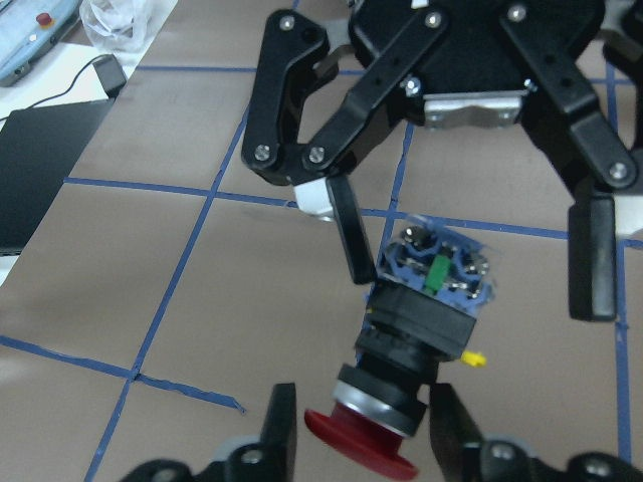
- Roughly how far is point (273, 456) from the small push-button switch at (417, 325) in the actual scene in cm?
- Approximately 5.9 cm.
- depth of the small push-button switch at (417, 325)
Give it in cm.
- Approximately 14.6 cm.
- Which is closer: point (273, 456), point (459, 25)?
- Point (273, 456).
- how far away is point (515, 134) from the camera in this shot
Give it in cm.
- Approximately 58.1 cm.
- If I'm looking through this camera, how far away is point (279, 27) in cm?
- Approximately 16.6 cm.
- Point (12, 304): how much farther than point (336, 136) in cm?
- Approximately 42.2 cm.
